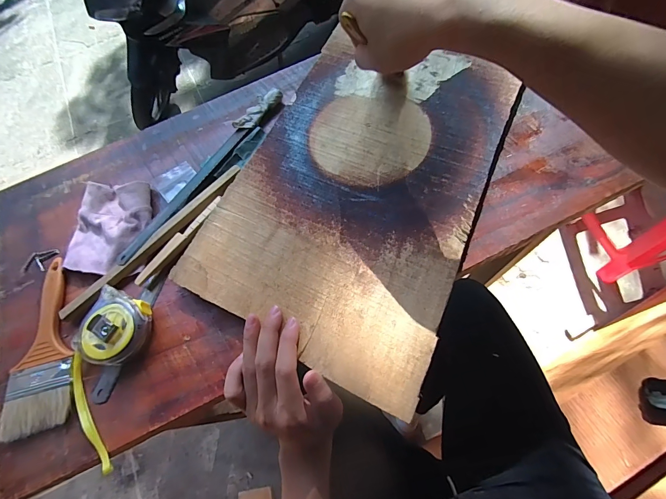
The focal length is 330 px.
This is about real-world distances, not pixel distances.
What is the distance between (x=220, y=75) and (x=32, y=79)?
4.072ft

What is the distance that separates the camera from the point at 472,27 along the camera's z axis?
22.8 centimetres

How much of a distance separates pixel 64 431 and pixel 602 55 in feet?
1.779

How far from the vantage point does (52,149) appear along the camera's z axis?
1712 mm

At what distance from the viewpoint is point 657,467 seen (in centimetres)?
60.5

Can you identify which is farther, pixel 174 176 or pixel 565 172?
pixel 174 176

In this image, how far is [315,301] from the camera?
33.4 centimetres

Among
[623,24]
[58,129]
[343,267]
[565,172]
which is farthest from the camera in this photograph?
[58,129]

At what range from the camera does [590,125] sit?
0.249m

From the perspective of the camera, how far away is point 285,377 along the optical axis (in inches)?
11.67

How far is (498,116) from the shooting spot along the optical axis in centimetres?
39.6

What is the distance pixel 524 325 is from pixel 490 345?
26.02 inches

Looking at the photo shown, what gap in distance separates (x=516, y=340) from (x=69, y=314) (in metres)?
0.695

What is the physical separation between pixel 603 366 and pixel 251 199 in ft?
2.575

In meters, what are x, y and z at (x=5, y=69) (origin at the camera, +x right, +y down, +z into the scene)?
(-1.950, -1.073, 1.981)

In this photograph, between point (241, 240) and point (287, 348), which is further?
point (241, 240)

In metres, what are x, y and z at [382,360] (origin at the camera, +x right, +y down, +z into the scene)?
(0.045, 0.102, 0.304)

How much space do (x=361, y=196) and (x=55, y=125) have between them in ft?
7.068

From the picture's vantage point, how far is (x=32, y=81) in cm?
192.6

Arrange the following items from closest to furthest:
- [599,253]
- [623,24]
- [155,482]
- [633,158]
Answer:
[623,24]
[633,158]
[155,482]
[599,253]

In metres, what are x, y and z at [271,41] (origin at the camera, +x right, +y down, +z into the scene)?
(-0.288, -0.980, 1.569)

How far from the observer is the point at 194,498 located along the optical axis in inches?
41.47
